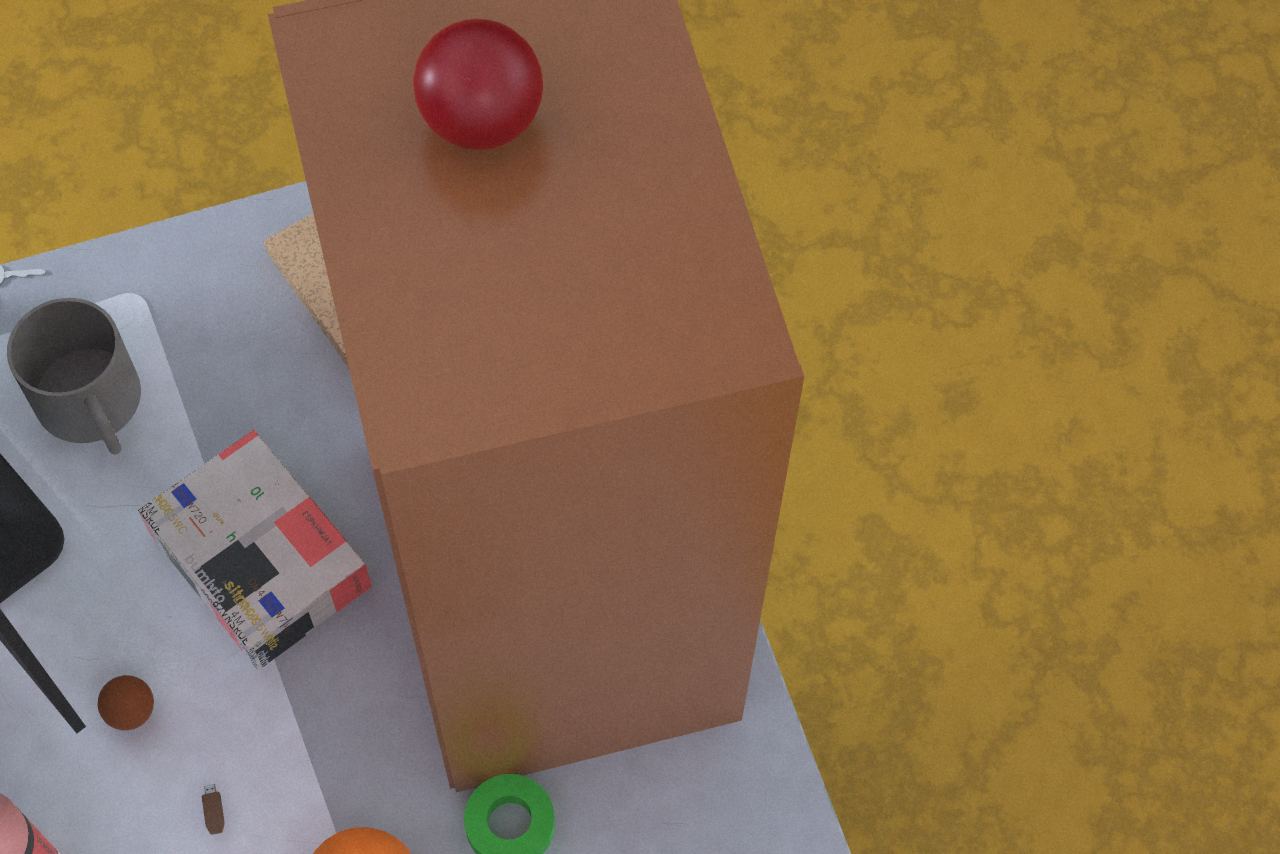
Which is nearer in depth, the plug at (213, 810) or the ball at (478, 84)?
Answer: The ball
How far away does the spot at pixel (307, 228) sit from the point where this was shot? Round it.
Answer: 1.7 m
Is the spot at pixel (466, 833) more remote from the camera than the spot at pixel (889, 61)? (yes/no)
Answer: No
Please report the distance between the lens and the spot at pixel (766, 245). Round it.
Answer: 2.5 m
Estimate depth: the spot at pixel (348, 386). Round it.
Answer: 1.7 m
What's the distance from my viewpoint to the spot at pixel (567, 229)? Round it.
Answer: 1.1 m
